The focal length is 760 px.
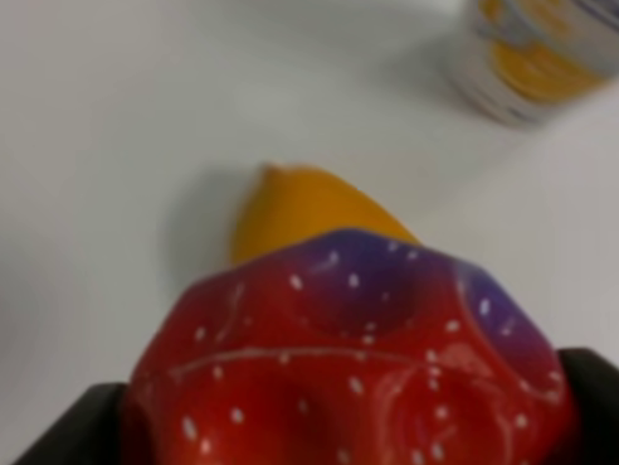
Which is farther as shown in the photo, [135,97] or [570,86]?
[135,97]

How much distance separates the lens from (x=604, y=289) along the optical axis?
29.3cm

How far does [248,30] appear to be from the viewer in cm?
29.3

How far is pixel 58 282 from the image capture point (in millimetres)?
274

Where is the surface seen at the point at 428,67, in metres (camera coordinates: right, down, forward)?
(0.047, -0.065, 0.299)

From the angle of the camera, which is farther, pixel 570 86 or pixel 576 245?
pixel 576 245

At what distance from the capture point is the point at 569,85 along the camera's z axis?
0.805 feet

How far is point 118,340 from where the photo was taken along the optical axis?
27.3 cm

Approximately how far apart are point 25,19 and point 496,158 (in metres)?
0.185

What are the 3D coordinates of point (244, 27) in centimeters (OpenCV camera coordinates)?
(-2.5, -7.9, 29.3)

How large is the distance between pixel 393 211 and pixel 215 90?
0.081 metres

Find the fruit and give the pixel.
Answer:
(349, 400)

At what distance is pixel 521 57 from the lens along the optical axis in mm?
245

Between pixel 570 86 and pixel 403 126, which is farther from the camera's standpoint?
pixel 403 126

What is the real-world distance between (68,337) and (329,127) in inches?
4.75

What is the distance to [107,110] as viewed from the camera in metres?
0.284

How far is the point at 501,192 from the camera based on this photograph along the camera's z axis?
29.5 cm

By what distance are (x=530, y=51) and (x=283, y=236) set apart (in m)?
0.097
